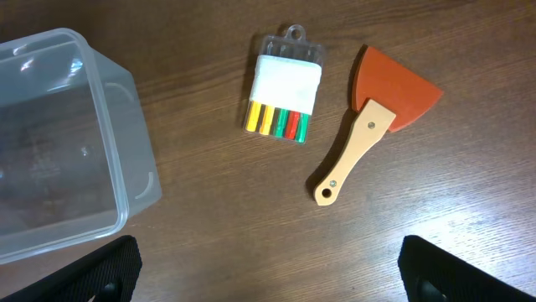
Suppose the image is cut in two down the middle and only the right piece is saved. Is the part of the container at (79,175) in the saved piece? No
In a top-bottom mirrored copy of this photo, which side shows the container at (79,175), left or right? Left
